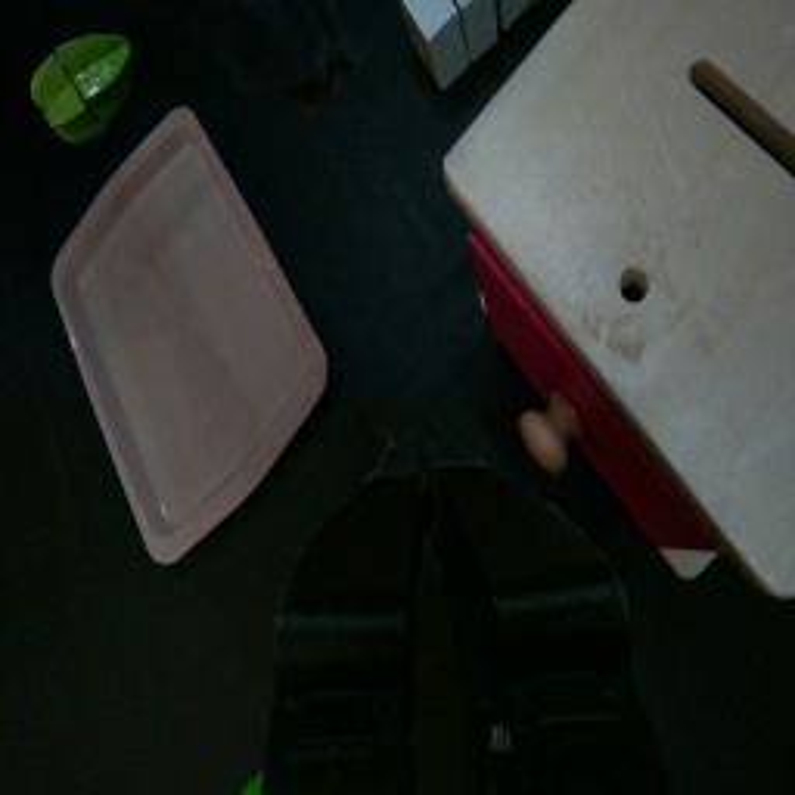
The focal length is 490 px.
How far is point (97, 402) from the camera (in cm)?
36.1
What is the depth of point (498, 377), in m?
0.281
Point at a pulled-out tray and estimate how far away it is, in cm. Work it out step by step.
Pixel: (200, 361)
Edges: (105, 191), (254, 488)
Span in pixels = √((254 − 105)² + (488 − 191)²) = 332 px
Actual span ≈ 25.0 cm
Depth = focal length × actual span / span in pixels = 490 × 25.0 / 332 = 36.9 cm
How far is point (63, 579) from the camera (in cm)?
34.6
